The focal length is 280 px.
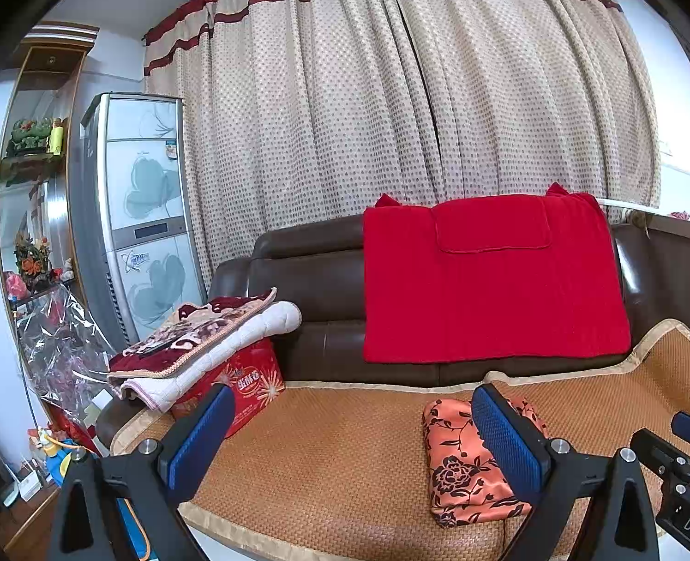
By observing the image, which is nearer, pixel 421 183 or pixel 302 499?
pixel 302 499

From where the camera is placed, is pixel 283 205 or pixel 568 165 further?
pixel 283 205

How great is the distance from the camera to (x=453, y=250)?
0.755m

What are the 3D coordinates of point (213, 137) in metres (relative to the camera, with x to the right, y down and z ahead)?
(-0.658, -0.725, 1.194)

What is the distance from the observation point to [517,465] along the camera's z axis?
69 mm

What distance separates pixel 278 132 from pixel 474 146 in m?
0.800

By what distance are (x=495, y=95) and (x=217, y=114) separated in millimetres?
1222

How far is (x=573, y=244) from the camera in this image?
0.629 m

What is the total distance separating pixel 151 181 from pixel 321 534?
149.3 cm

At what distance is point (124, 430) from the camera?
0.512 m

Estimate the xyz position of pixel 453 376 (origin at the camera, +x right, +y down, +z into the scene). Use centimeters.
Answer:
(31.5, 27.3, 75.0)

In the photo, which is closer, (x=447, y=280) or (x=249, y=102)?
(x=447, y=280)

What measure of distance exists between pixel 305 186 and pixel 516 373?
3.439ft

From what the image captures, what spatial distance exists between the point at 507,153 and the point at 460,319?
66.2cm

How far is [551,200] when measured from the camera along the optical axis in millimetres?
678

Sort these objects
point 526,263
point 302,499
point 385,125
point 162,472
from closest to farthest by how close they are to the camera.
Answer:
point 162,472
point 302,499
point 526,263
point 385,125

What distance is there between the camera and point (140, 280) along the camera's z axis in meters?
1.101

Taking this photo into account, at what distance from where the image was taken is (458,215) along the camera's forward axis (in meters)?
0.760

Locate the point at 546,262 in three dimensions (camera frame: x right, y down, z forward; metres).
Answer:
(0.561, -0.062, 0.654)

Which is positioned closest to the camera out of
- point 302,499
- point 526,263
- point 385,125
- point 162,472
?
point 162,472

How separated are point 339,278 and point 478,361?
19.13 inches

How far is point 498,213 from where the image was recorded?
715mm

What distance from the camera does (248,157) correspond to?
119.0 centimetres
